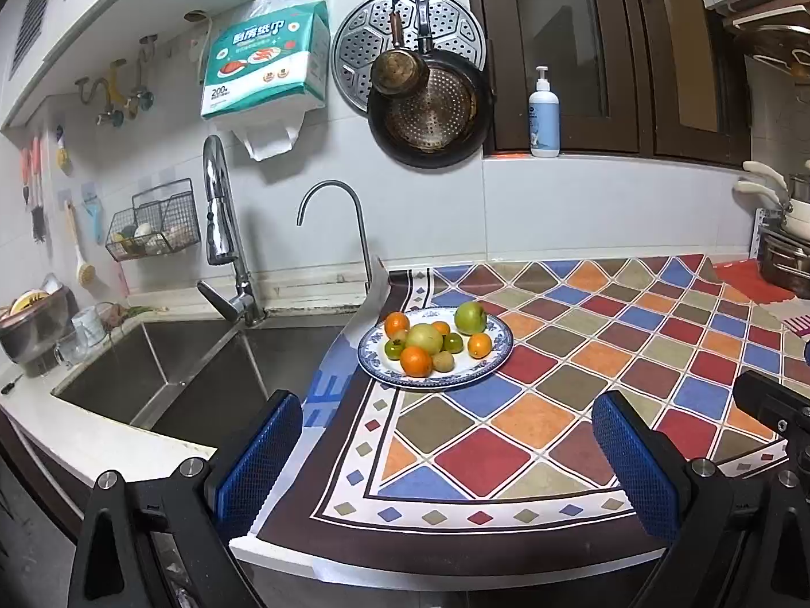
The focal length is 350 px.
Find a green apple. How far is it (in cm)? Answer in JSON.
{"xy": [470, 317], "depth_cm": 50.8}
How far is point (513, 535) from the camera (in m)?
0.226
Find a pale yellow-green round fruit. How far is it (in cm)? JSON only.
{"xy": [425, 339], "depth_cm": 45.6}
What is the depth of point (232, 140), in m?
0.609
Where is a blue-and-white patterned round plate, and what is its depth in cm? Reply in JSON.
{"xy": [497, 356], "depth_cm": 45.0}
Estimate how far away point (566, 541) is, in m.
0.213
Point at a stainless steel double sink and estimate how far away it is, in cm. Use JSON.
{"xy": [164, 374], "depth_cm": 49.3}
